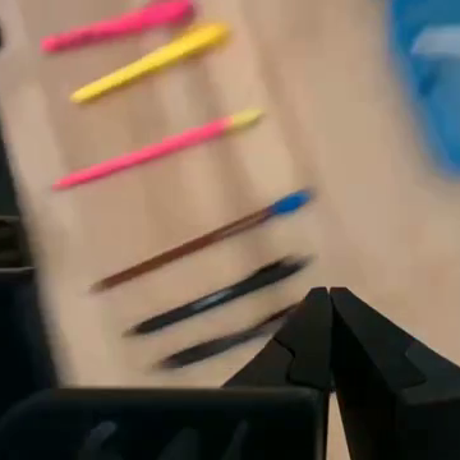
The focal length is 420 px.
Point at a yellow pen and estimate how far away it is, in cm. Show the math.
Location: (210, 33)
Edges: (73, 102), (225, 26)
Size in the image = sqrt((225 - 73)**2 + (102 - 26)**2) = 170 px
True size ~ 13.7 cm
Distance = focal length * true size / size in the image = 420 * 13.7 / 170 = 33.8 cm
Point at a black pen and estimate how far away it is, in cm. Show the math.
Location: (280, 268)
Edges: (129, 334), (307, 258)
Size in the image = sqrt((307 - 129)**2 + (334 - 258)**2) = 194 px
True size ~ 14.5 cm
Distance = focal length * true size / size in the image = 420 * 14.5 / 194 = 31.4 cm
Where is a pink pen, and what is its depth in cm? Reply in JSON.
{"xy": [196, 136], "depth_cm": 30.9}
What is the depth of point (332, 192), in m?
0.291
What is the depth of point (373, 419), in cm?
6.6
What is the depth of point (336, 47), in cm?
29.9
